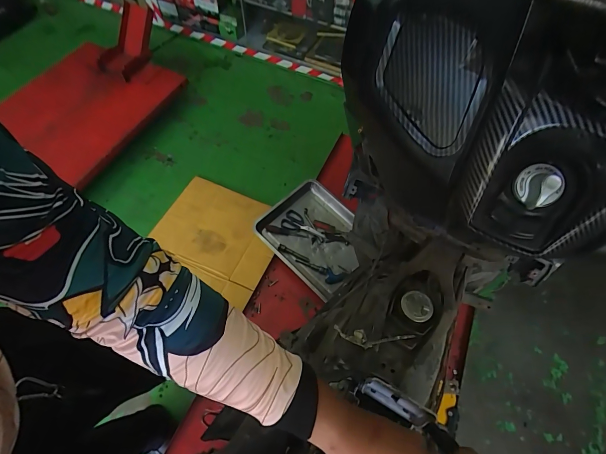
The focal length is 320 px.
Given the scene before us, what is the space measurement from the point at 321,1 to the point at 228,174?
0.931m

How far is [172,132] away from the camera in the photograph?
5.499 ft

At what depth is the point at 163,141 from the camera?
1.667 m

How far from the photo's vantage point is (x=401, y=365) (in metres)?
0.550

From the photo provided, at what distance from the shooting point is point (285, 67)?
2.047m

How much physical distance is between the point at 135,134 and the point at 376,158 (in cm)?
154.2

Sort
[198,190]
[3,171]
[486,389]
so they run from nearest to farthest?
[3,171] → [486,389] → [198,190]

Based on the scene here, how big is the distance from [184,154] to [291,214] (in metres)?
0.770

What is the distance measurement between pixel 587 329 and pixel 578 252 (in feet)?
4.423

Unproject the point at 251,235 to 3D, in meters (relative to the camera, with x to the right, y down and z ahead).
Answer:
(-0.223, 0.036, 1.365)

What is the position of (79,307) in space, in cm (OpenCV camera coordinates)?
(-17.3, 6.3, 24.5)

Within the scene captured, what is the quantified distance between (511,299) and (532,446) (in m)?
0.505

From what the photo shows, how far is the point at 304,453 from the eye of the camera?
41.3 centimetres

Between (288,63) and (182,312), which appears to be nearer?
(182,312)

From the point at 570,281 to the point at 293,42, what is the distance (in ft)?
6.209

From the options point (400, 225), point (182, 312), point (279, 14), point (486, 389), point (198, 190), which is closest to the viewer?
point (182, 312)

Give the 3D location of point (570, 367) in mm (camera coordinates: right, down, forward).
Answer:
(1004, 526, 1193)

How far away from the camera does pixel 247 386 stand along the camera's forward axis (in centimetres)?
29.8

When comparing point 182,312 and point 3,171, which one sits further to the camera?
point 182,312

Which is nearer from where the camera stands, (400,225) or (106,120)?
(400,225)

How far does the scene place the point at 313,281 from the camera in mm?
1163

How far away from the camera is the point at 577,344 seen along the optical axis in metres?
1.237

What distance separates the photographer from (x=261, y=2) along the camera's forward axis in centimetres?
175.8
